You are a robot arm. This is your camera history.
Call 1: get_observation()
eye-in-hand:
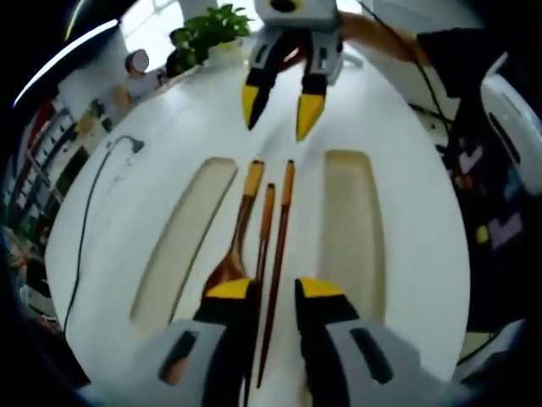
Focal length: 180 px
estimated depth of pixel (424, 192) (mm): 157
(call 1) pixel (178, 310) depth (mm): 125
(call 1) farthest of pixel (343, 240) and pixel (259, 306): pixel (343, 240)
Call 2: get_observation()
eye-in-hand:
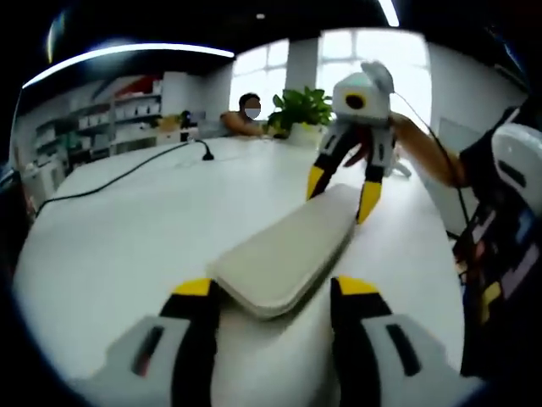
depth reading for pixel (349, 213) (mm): 184
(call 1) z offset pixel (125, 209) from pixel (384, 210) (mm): 53
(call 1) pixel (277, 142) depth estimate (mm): 232
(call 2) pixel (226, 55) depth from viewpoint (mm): 2916
